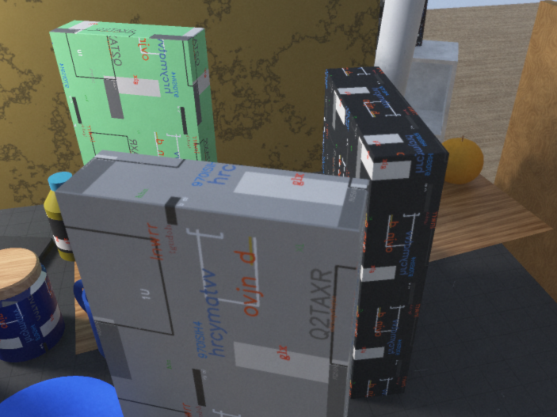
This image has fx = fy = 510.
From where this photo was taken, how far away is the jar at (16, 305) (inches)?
about 21.0 inches
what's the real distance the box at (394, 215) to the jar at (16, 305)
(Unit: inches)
about 15.6 inches
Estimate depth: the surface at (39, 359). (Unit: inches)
about 23.0 inches
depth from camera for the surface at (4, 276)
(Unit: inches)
about 21.1 inches
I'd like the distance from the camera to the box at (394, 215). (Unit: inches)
about 15.8 inches
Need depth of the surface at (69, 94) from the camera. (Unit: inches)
about 26.0 inches
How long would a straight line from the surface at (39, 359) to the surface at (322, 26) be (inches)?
about 32.9 inches
